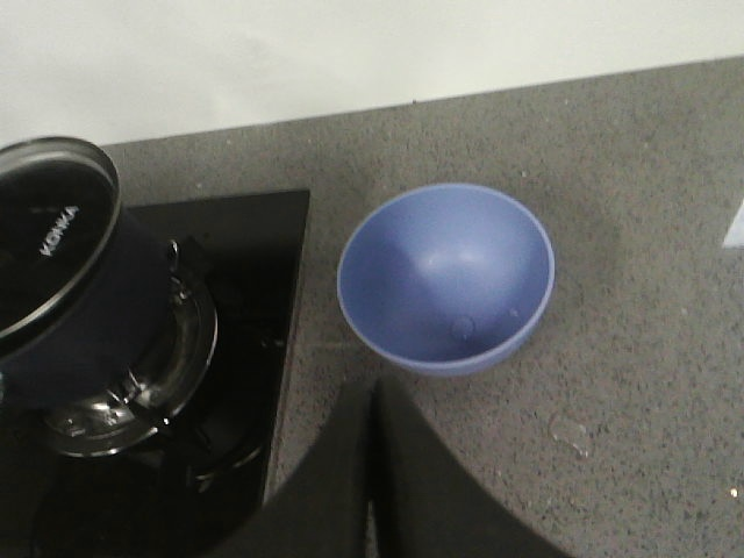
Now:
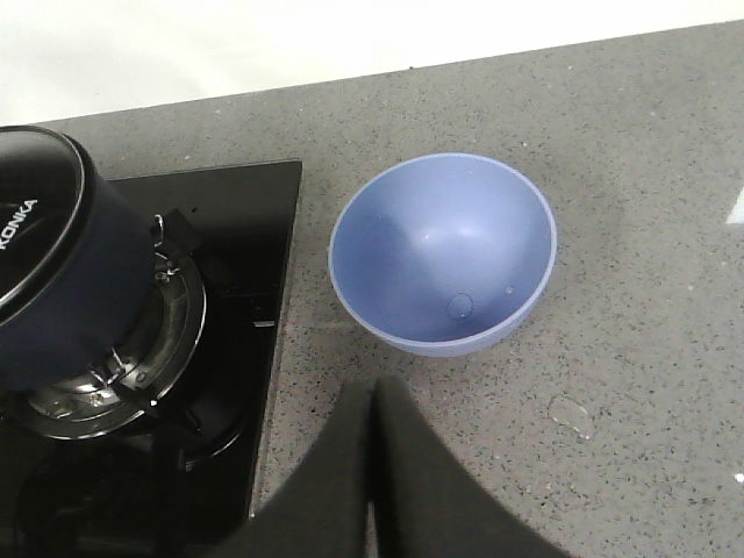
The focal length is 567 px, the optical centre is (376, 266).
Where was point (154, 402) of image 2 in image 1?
[166, 421]
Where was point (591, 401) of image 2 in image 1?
[589, 419]
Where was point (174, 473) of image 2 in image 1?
[184, 490]
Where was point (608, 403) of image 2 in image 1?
[606, 421]
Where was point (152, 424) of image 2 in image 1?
[164, 442]
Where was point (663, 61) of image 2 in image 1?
[654, 96]
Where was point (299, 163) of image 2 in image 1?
[307, 191]
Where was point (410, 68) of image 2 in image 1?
[414, 101]
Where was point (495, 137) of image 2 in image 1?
[495, 167]
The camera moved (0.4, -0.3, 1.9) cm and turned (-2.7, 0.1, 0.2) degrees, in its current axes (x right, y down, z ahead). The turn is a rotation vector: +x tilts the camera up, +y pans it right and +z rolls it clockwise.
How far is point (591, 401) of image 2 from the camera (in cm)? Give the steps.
Same point in image 1: (589, 419)
Lens distortion: small
With the camera's turn undone = (589, 419) rotated by (2.7, -0.1, -0.2) degrees = (586, 390)
Shift in y = 390 − 401 = -11 px
Pixels from centre = 390 − 266 = 124 px
Depth = (focal length × move down − pixels from centre × move ahead) / shift = (567 × (-0.3) − 124 × 1.9) / (-11) = (-170.1 − 235.6) / (-11) = -405.7 / (-11) = 36.9 cm
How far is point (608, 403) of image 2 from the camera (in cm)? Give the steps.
Same point in image 1: (606, 421)
Lens distortion: small
With the camera's turn undone = (606, 421) rotated by (2.7, -0.1, -0.2) degrees = (603, 392)
Shift in y = 392 − 403 = -11 px
Pixels from centre = 392 − 266 = 126 px
Depth = (focal length × move down − pixels from centre × move ahead) / shift = (567 × (-0.3) − 126 × 1.9) / (-11) = (-170.1 − 239.4) / (-11) = -409.5 / (-11) = 37.2 cm
